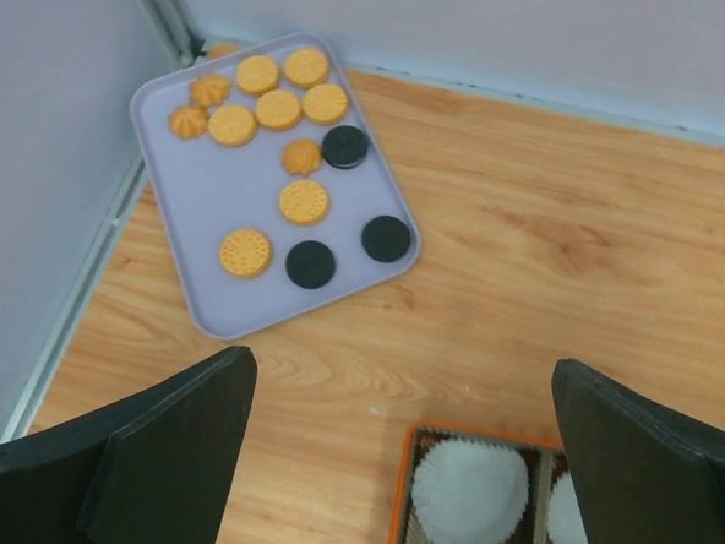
Input: In a straight line, is the tray seen at (x=221, y=183) within 800mm of where the gripper's fingertips are? Answer yes or no.
Output: yes
Input: Estimate from the photo: is the golden cookie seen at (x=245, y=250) more than 800mm from the gripper's fingertips in a straight line? Answer yes or no.
Output: no
